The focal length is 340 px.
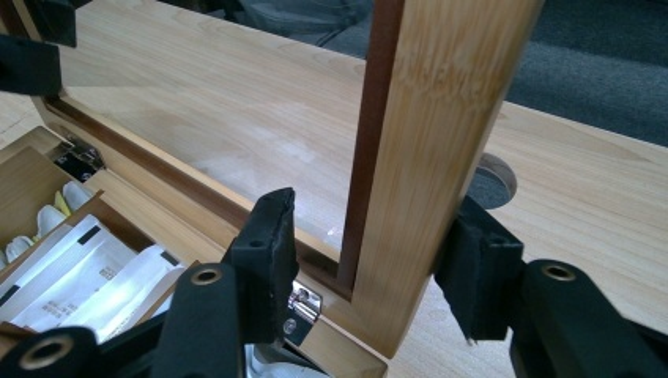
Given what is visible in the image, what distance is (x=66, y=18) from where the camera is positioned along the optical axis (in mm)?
184

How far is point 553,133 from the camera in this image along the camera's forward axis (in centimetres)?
25.1

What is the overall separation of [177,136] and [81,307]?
0.168m

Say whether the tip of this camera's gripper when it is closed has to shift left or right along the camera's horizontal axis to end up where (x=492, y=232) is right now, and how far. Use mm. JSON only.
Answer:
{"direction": "right", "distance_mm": 24}

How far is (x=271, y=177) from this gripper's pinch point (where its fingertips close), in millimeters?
152

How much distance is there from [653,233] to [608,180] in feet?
0.133

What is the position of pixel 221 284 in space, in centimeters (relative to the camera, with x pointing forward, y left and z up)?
(6.4, 2.1, -1.8)

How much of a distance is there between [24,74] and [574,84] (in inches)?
59.26

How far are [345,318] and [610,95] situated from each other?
1.467m

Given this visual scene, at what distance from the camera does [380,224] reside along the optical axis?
7.0 centimetres

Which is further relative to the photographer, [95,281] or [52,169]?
[52,169]

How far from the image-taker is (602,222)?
20.6 centimetres

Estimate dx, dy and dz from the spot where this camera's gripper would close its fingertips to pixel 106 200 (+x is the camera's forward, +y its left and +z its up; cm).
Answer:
(4.6, 11.5, 0.1)

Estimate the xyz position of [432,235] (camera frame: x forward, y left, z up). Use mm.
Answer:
(66, -19, -9)

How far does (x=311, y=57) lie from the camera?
0.338 metres

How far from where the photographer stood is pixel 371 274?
88 mm

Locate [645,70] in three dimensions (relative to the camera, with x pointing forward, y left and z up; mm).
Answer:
(1221, -1117, 426)

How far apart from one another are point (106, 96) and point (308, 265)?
335 mm

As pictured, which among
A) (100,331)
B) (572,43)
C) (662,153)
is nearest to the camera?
(100,331)

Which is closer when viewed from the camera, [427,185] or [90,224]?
[427,185]

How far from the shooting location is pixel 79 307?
0.155 meters

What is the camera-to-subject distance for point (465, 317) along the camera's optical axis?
7.3cm

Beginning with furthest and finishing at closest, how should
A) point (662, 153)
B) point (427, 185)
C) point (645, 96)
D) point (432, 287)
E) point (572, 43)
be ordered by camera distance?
point (572, 43)
point (645, 96)
point (662, 153)
point (432, 287)
point (427, 185)

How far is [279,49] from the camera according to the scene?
35.2 centimetres

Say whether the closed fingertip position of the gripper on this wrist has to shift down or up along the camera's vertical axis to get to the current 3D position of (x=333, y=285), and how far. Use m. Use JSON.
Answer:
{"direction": "down", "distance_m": 0.024}

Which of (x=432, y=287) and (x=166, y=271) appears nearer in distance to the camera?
(x=166, y=271)

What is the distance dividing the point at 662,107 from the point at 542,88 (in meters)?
0.351
